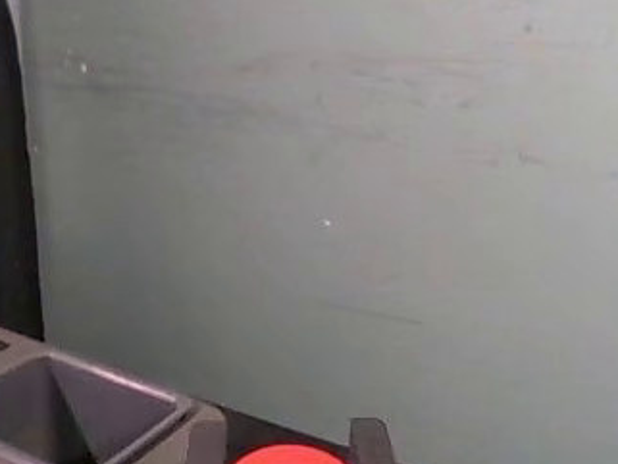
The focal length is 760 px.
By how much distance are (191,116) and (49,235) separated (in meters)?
0.29

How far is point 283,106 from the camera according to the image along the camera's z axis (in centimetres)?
77.2

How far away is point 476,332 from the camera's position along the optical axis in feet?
2.48

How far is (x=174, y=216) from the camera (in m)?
0.87

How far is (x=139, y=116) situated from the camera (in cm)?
85.1

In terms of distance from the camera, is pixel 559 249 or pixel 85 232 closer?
pixel 559 249

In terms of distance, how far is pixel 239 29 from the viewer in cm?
76.7

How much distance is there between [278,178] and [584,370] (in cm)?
34.2

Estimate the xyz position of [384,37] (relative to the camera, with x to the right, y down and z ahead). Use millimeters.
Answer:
(70, -183, 709)

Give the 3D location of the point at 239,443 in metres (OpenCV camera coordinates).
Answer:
(-0.045, 0.135, 0.497)

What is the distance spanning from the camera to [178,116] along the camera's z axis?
2.720 feet

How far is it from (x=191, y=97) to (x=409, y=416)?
409 millimetres

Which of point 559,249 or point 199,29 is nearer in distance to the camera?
point 559,249

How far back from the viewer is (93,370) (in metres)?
0.25

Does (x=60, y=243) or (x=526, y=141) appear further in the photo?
(x=60, y=243)

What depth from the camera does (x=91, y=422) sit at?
9.84 inches

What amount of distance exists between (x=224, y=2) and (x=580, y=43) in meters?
0.34

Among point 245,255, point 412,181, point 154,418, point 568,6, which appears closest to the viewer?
point 154,418

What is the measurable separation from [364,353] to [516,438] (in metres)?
0.17

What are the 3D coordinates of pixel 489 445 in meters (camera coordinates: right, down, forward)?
(0.176, 0.210, 0.787)

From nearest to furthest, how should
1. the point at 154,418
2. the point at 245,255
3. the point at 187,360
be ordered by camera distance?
the point at 154,418
the point at 245,255
the point at 187,360

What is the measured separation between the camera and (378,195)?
0.76 meters

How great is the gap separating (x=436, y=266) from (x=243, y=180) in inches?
8.71
